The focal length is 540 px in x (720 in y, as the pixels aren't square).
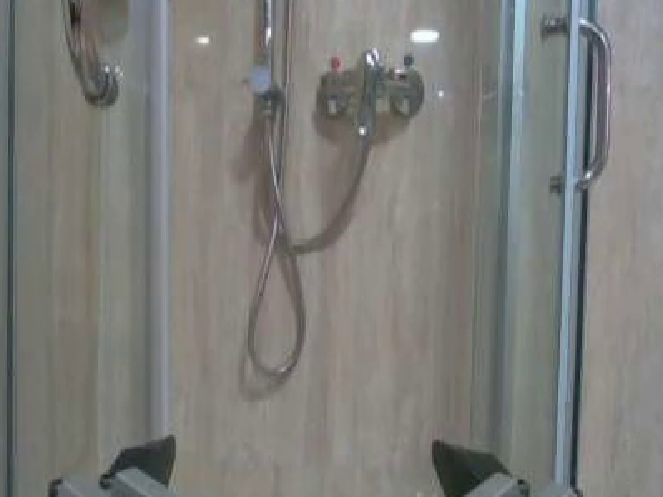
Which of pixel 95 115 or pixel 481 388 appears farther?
pixel 481 388

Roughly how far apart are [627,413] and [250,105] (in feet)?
2.86

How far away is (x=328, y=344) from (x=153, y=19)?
2.621 ft

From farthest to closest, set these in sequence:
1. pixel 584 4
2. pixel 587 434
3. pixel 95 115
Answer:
pixel 587 434 → pixel 584 4 → pixel 95 115

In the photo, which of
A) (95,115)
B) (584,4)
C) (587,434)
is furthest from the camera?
(587,434)

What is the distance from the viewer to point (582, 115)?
713 millimetres

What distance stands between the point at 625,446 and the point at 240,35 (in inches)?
38.63

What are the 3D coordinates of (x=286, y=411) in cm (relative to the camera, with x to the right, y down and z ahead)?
(-9.4, 25.5, 111.6)

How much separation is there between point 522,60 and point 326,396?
589 mm

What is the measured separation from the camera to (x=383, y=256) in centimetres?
111.7

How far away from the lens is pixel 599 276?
1062 mm

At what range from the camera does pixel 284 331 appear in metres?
1.12

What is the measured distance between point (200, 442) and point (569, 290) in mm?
769

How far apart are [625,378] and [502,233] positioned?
0.32 metres

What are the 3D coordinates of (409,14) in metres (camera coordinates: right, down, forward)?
(0.156, -0.355, 1.133)

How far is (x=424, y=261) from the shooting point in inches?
43.79

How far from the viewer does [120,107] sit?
35.0cm

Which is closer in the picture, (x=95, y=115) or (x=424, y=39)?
(x=95, y=115)

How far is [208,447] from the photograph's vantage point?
112.4 centimetres

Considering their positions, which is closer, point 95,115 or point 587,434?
point 95,115

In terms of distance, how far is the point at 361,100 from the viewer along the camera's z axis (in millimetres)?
1082

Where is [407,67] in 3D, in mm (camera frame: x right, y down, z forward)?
(152, -272, 1123)

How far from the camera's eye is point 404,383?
1.10 m
